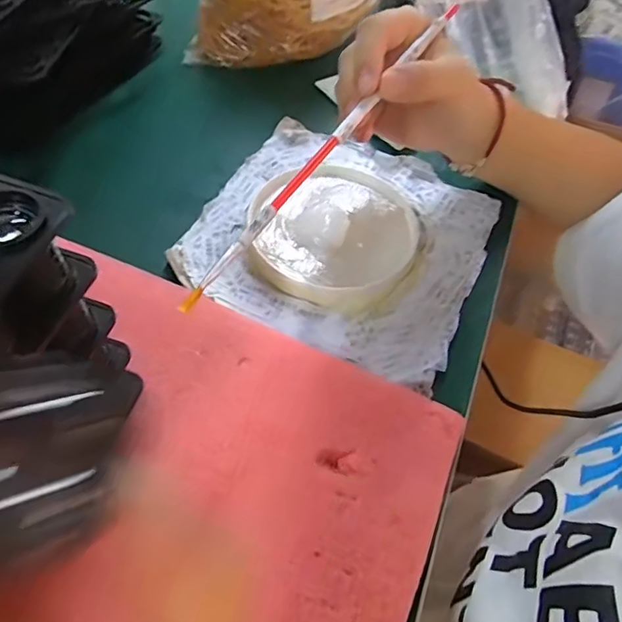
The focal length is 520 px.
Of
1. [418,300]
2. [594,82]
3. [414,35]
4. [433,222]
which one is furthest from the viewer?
[594,82]

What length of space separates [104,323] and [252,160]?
223 mm

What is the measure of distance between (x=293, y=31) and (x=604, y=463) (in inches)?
16.61

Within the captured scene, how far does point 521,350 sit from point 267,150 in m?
0.561

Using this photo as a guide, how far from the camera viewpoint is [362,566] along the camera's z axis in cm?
24.8

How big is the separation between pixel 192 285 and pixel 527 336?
64.1 centimetres

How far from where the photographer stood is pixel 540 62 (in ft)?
1.518

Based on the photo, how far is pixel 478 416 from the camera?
0.759 metres

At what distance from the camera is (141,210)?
1.364 ft

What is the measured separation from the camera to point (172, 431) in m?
0.276

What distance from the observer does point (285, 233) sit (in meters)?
0.359

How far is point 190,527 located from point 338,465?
0.264 ft

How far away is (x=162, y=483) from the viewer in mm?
258

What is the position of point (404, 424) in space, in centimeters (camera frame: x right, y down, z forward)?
(5.2, 6.4, 28.9)

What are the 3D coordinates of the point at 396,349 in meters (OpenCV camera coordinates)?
(0.054, 0.024, 0.326)

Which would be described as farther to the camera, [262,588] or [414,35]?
[414,35]

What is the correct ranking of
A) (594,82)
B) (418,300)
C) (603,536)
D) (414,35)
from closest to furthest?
1. (603,536)
2. (414,35)
3. (418,300)
4. (594,82)

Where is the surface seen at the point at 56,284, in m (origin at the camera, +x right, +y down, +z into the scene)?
(-0.095, -0.010, 0.193)

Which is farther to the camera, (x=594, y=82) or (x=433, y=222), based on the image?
(x=594, y=82)

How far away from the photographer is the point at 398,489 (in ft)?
0.886

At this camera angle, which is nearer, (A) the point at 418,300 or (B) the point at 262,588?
(B) the point at 262,588

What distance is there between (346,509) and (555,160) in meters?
0.313

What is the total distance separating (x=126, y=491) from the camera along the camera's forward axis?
0.836ft
